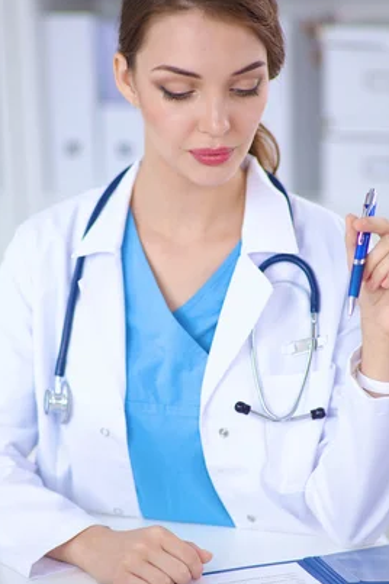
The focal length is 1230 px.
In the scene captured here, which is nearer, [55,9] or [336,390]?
[336,390]

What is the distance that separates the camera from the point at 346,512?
1481 millimetres

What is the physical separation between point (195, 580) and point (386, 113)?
6.75ft

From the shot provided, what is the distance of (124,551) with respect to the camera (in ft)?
4.37

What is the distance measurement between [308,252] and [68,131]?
184 centimetres

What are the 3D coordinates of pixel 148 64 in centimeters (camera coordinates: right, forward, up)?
(-6, 159, 29)

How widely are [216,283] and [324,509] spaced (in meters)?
0.36

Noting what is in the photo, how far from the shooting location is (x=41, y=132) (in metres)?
3.46

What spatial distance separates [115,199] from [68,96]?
168cm

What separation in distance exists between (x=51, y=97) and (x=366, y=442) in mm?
2170

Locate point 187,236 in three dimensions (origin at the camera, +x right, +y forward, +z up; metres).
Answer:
(-0.01, 1.73, 0.08)

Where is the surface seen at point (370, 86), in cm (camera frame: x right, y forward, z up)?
(45, 317, 53)

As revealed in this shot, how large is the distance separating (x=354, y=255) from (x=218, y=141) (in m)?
0.23

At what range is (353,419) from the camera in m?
1.46

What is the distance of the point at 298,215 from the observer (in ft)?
5.62

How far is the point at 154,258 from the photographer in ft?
5.70

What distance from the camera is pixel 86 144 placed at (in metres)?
3.39

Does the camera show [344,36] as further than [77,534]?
Yes

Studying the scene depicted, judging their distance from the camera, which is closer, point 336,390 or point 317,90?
point 336,390

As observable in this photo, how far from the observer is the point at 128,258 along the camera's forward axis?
68.1 inches

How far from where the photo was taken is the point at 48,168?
351 cm
